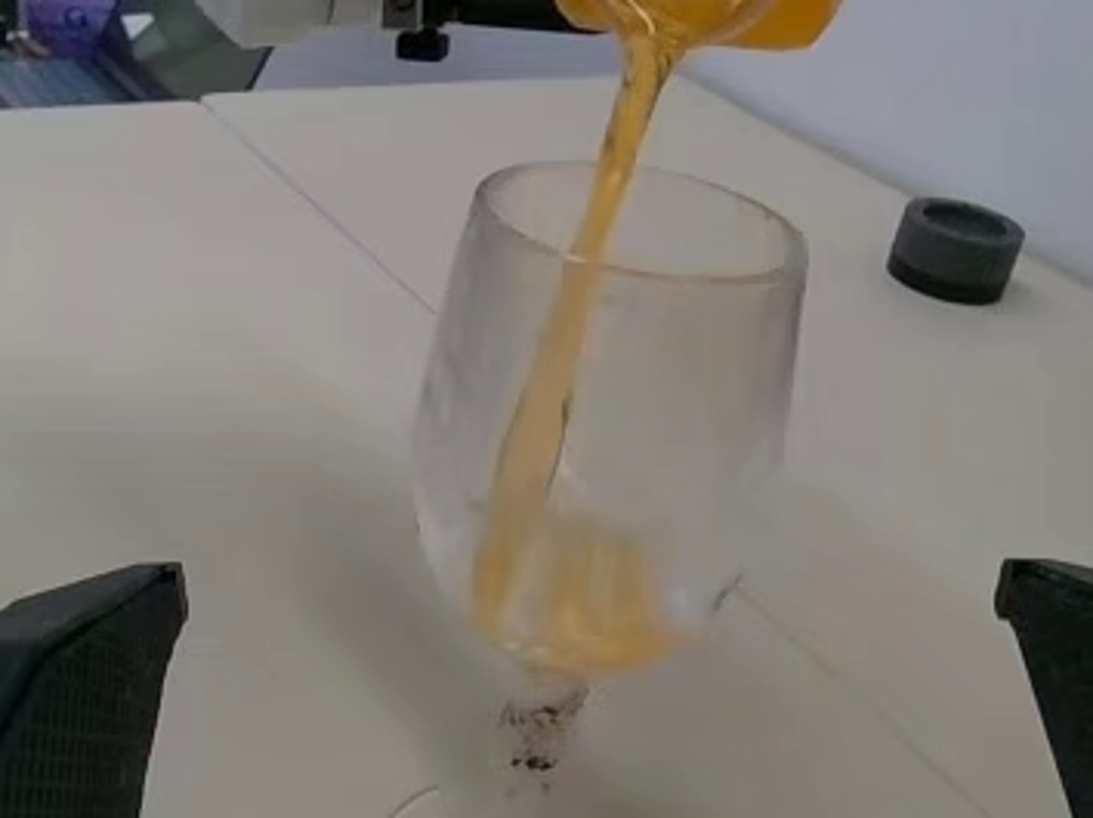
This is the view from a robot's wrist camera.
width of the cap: 0.061m
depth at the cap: 0.622m
